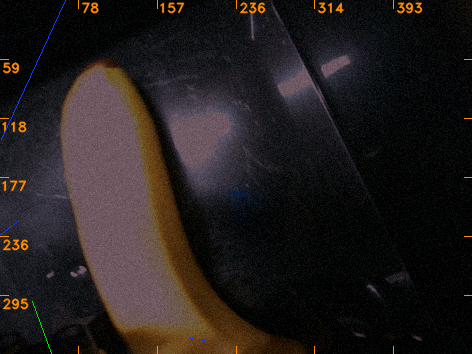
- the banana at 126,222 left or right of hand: left
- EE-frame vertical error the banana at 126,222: 4.8 cm up
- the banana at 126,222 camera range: 12.2 cm
